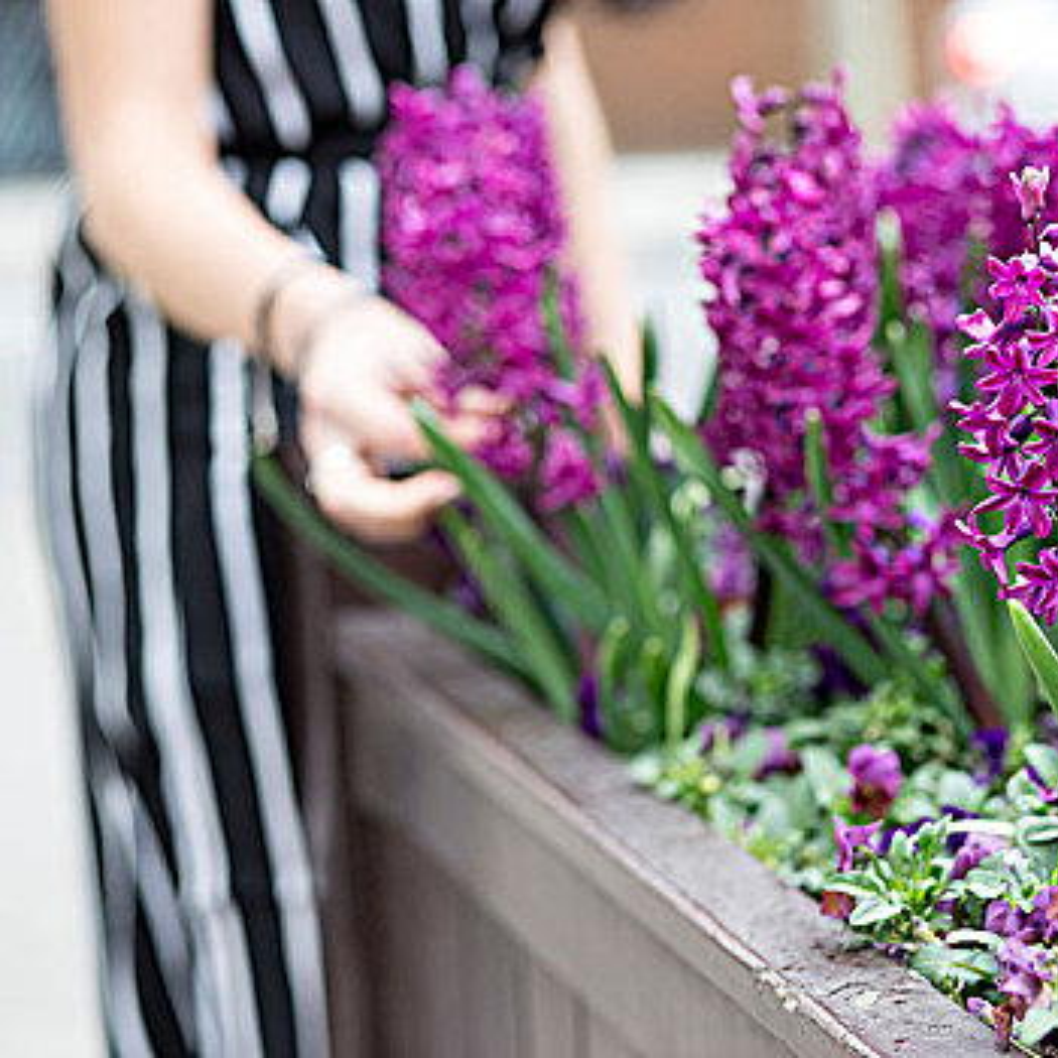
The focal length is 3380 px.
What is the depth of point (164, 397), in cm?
200.3
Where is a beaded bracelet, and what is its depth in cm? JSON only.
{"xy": [273, 297], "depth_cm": 175.6}
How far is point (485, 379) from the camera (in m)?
1.724
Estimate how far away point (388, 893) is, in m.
2.120
